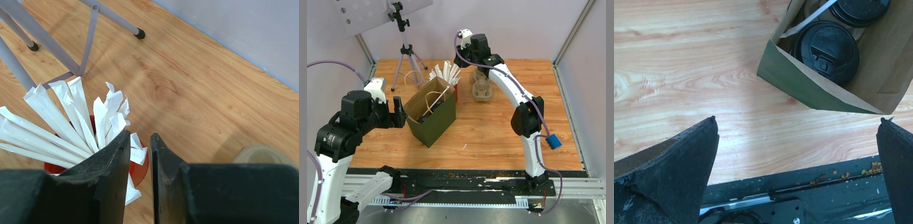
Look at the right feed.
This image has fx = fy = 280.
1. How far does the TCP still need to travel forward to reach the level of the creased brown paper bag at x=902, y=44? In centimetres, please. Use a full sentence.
Depth-wise, along the approach, the creased brown paper bag at x=902, y=44 lies in front of the fingers by 12.9cm.
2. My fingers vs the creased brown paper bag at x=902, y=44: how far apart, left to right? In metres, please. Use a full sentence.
The lateral offset of the creased brown paper bag at x=902, y=44 from the gripper fingertips is 0.103m to the right.
